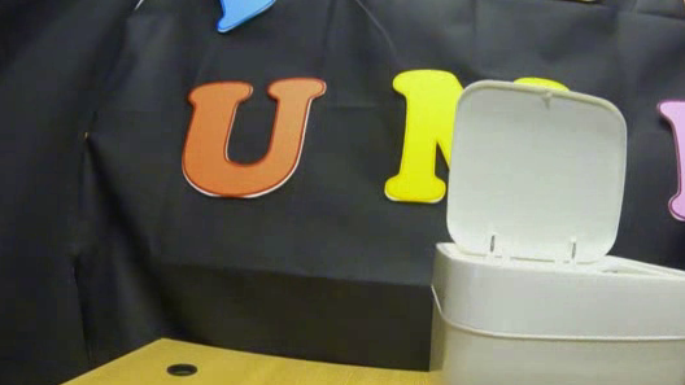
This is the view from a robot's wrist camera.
[request] If I drew a straight line from point 94,376 to point 420,291, how long would it be, in cm?
[reply] 57.9 cm
[request] If I drew a straight line from point 598,379 to point 61,170, how long would it be, in cm?
[reply] 92.6 cm
[request] If I drew a straight line from point 405,193 to point 456,51, how long would it be, in cm?
[reply] 34.3 cm
[request] Of point 61,170 and point 598,379, which one is farther from the camera?
[reply] Point 61,170
[request] Estimate the camera's range to point 456,51. (in cm)
[reply] 75.6 cm
[request] How far is point 94,376 from me, looking through this camera, in cm?
[reply] 51.1 cm
[request] what depth is point 420,291 at
(in cm)
[reply] 67.6 cm
